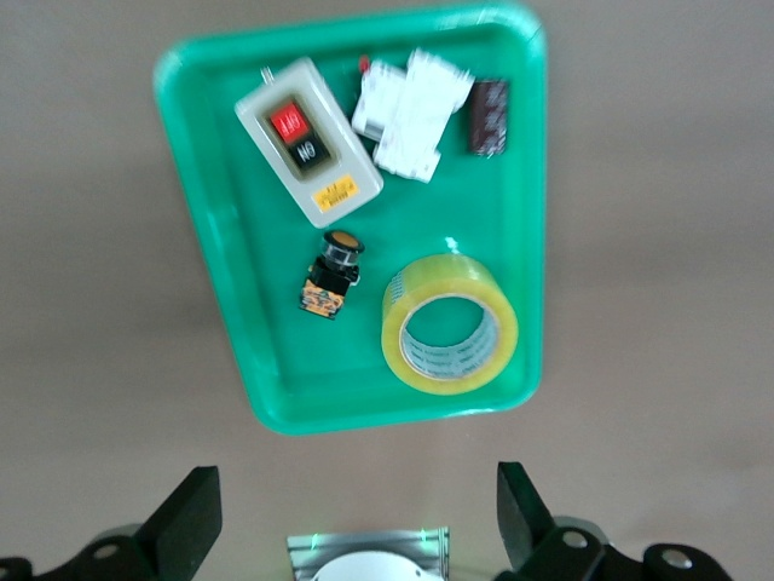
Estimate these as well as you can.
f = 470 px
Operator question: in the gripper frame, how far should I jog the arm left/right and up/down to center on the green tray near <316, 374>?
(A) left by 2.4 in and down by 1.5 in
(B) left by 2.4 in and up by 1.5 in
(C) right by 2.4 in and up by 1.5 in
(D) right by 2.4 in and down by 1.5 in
(A)
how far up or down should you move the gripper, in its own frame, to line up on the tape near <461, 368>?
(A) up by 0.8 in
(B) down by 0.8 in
(B)
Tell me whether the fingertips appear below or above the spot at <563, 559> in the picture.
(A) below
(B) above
(B)
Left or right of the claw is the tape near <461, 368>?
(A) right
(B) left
(A)
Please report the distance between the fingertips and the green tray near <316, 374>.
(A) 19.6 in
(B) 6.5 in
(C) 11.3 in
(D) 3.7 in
(C)
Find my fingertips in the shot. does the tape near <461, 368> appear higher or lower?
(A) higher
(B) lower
(A)
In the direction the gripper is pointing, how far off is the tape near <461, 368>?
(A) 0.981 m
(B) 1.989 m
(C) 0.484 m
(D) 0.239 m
(D)
